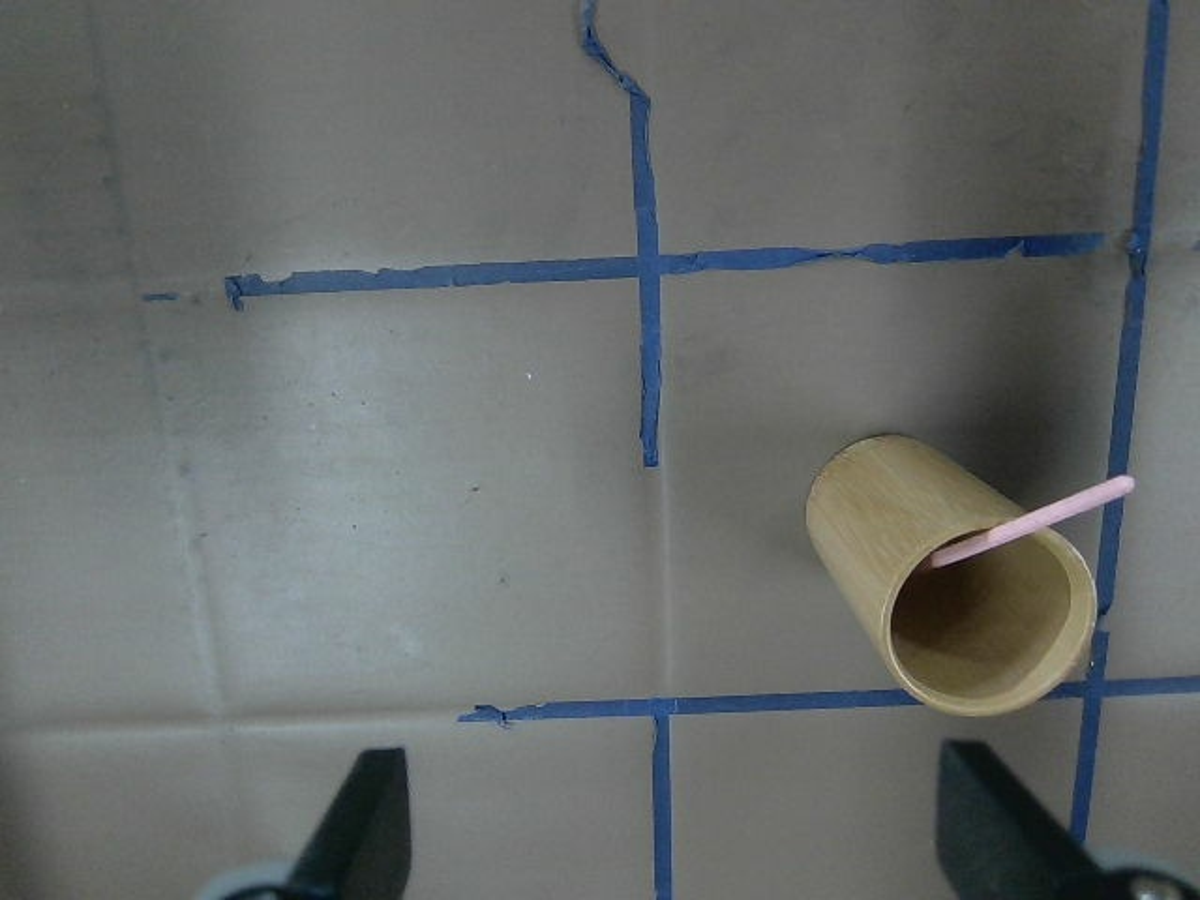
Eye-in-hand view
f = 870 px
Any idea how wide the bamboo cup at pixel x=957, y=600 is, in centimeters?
8.3 cm
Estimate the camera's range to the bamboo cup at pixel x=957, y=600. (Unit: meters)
0.410 m
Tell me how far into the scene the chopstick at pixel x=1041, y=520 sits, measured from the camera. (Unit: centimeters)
31.0 cm
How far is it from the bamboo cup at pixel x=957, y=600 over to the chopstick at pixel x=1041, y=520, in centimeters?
11.1 cm
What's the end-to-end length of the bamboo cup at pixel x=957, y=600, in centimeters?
14.4 cm
